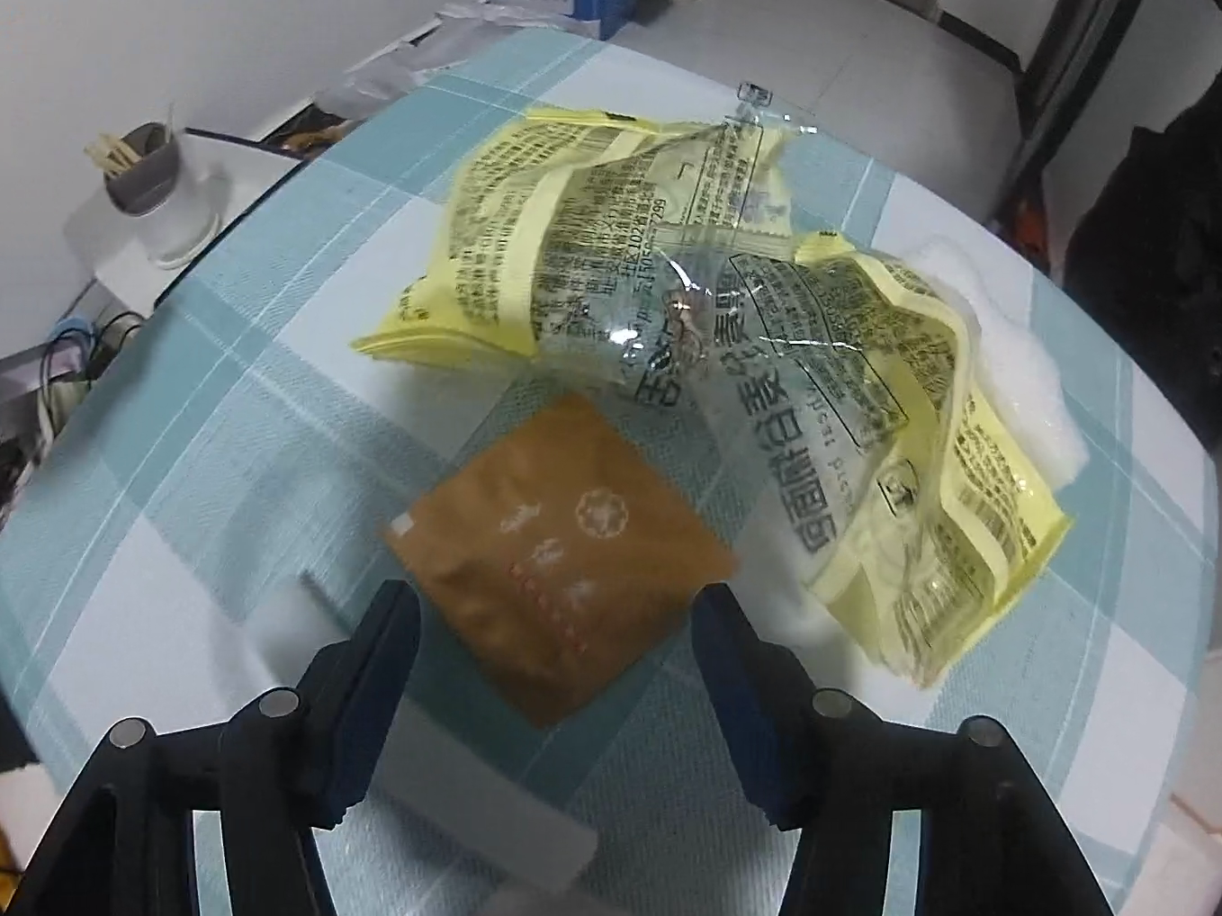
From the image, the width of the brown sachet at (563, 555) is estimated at 6.3cm.
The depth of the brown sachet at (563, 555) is 12.5cm.
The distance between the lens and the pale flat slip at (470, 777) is 10.4cm.
